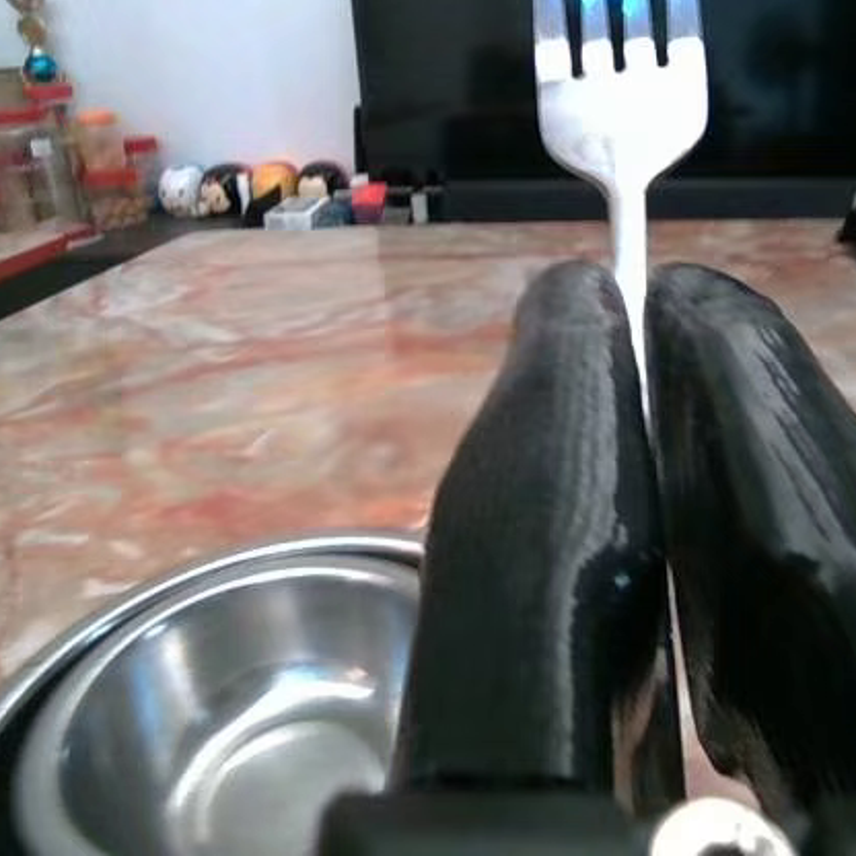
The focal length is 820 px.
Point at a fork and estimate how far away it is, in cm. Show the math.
Position in the image: (614, 126)
Edge pixels: (542, 128), (707, 121)
Span in the image = √((707 − 542)² + (128 − 121)²) = 165 px
True span ≈ 2.4 cm
Depth = focal length × true span ÷ span in the image = 820 × 2.4 ÷ 165 = 11.9 cm
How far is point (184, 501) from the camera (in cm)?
40.9
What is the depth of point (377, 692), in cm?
25.2
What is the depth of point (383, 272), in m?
0.78
